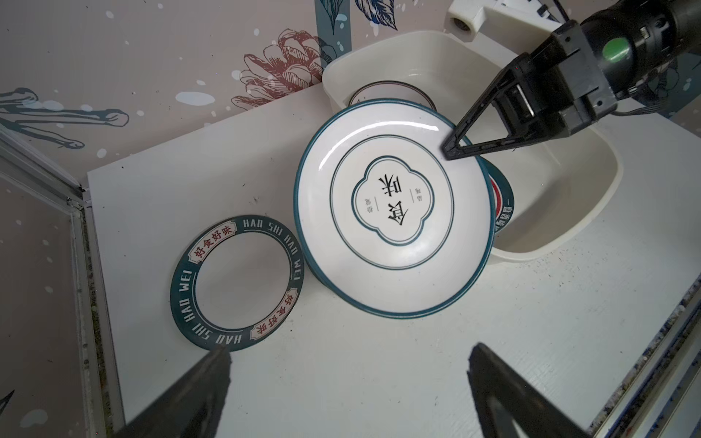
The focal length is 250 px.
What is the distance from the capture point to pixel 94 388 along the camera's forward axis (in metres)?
0.334

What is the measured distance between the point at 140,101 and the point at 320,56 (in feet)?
1.194

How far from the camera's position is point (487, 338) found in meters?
0.332

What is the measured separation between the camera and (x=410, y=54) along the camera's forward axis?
22.00 inches

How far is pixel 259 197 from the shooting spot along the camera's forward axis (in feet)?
1.415

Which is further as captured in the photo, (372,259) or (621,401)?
(621,401)

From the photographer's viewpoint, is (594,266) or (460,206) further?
(594,266)

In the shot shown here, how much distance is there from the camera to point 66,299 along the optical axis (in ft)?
1.216

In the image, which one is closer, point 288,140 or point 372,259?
point 372,259

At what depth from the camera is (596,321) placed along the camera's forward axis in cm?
34.6

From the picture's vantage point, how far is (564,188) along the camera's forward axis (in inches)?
17.43

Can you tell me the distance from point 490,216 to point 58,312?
57.2 centimetres

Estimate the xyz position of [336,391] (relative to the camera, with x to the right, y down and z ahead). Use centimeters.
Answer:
(-1.5, 20.1, 29.7)

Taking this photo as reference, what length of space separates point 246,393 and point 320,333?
0.344ft

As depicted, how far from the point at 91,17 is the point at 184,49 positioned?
111mm

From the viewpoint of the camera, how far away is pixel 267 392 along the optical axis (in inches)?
11.63

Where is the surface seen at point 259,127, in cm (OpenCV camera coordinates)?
(-18.6, -16.7, 51.2)

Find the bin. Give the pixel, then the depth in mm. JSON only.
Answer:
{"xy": [550, 197], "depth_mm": 441}
